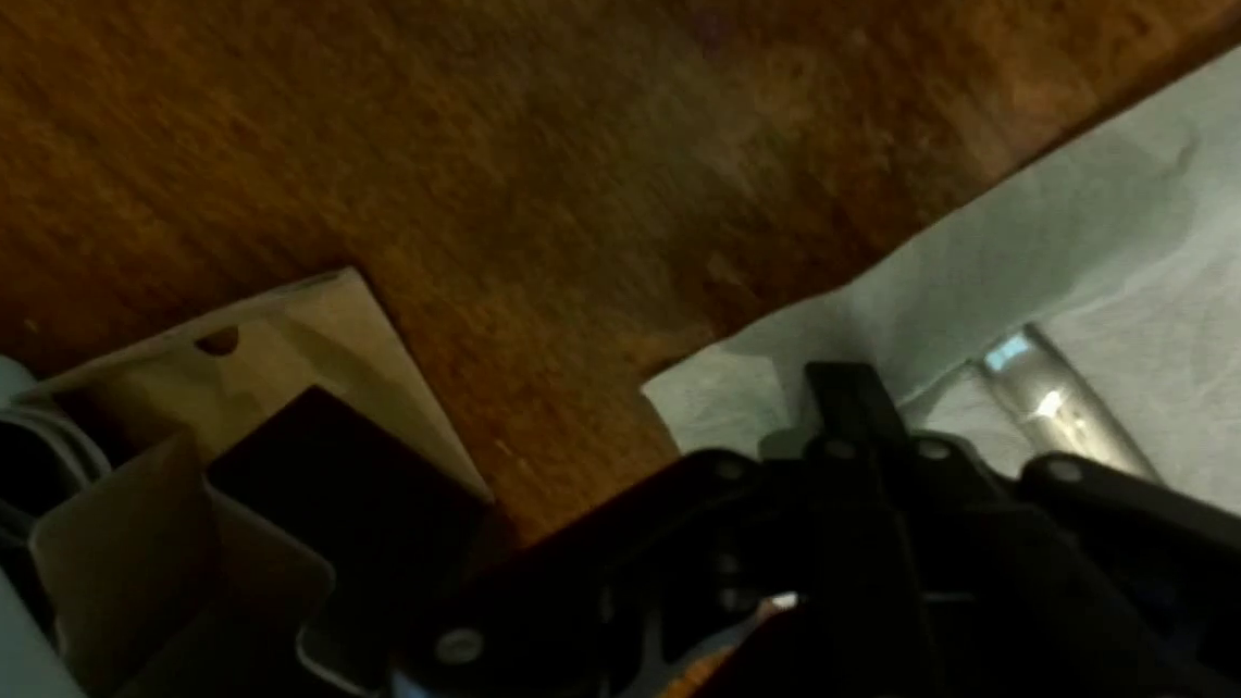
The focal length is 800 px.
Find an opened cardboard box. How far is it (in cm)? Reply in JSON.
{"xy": [358, 372], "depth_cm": 19.1}
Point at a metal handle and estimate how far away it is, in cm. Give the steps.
Pixel: (1066, 404)
Endpoints: (1033, 448), (1098, 395)
Span in pixels = √((1098 − 1033)² + (448 − 395)²) = 84 px
Real span ≈ 1.7 cm
Depth = focal length × real span / span in pixels = 800 × 1.7 / 84 = 16.2 cm
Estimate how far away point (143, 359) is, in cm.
19.2
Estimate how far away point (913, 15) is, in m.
0.150
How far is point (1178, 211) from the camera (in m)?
0.154
